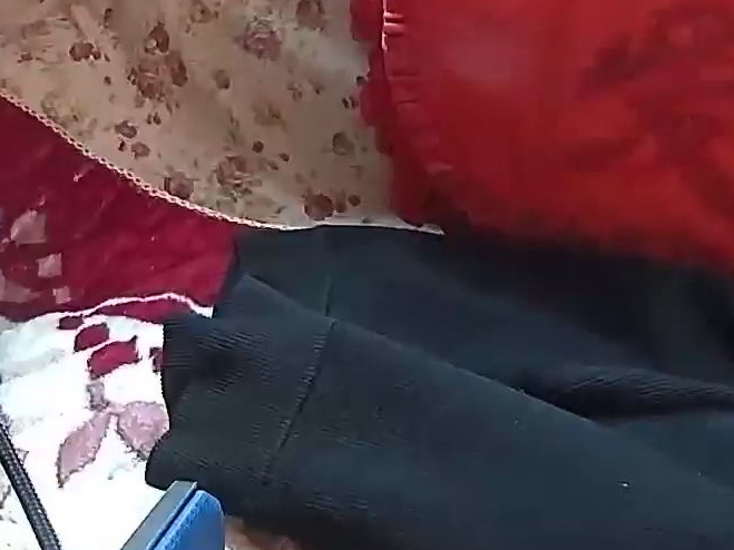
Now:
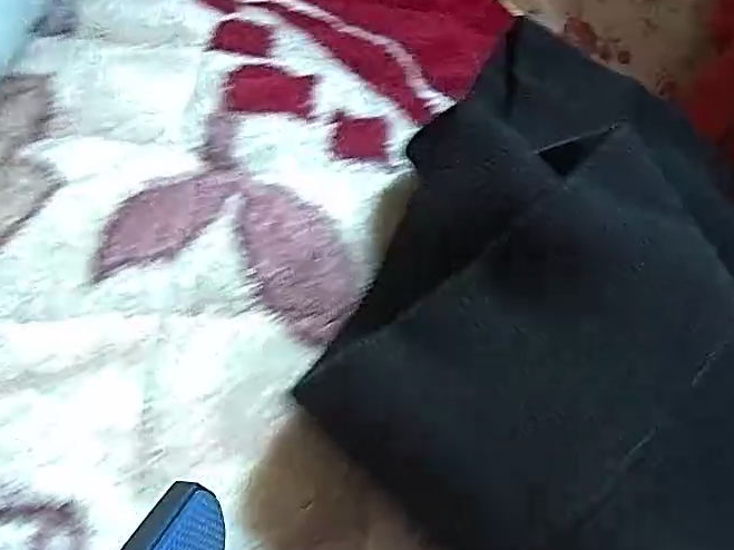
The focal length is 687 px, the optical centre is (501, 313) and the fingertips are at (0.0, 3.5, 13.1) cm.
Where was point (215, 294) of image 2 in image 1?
[117, 465]
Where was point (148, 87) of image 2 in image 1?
[51, 388]
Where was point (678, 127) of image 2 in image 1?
[385, 232]
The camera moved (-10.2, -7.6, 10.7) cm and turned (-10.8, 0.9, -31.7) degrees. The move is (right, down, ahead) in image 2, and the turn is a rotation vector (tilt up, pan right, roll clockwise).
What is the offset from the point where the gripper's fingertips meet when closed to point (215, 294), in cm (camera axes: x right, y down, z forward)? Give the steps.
Match in image 1: (117, 465)
Lens distortion: too large to triangulate
Depth by eye ≈ 15.2 cm
Right of the camera ≈ -6.7 cm
Down from the camera ≈ -0.4 cm
Offset = (right, down, depth) - fingertips = (-6.7, -0.4, 15.2) - (0.0, 3.5, 13.1) = (-6.7, -3.9, 2.1) cm
Between the fingers? no
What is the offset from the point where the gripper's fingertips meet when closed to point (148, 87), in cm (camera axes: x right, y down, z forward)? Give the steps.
Match in image 1: (51, 388)
Lens distortion: too large to triangulate
Depth by eye ≈ 17.6 cm
Right of the camera ≈ -10.4 cm
Down from the camera ≈ -6.7 cm
Offset = (right, down, depth) - fingertips = (-10.4, -6.7, 17.6) - (0.0, 3.5, 13.1) = (-10.4, -10.2, 4.5) cm
Between the fingers? no
